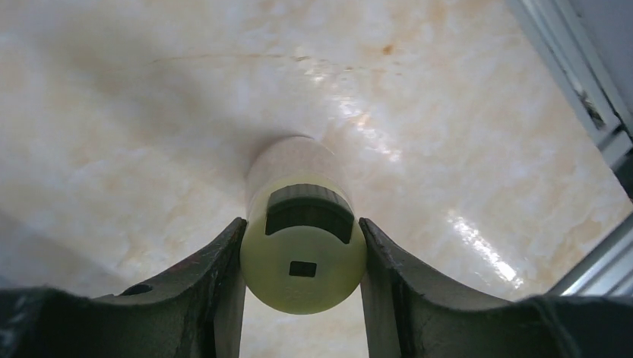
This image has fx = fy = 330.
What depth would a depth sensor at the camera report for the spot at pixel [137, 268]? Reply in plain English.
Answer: The camera's distance to the spot at pixel [137, 268] comes out to 22.1 cm.
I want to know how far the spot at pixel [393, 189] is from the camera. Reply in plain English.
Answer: In camera coordinates, the spot at pixel [393, 189] has a depth of 24.1 cm.
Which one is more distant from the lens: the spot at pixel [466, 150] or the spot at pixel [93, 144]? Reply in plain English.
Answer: Of the spot at pixel [466, 150] and the spot at pixel [93, 144], the more distant from the viewpoint is the spot at pixel [466, 150].
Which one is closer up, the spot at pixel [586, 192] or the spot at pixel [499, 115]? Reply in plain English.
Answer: In this photo, of the spot at pixel [586, 192] and the spot at pixel [499, 115], the one closer to the camera is the spot at pixel [499, 115].
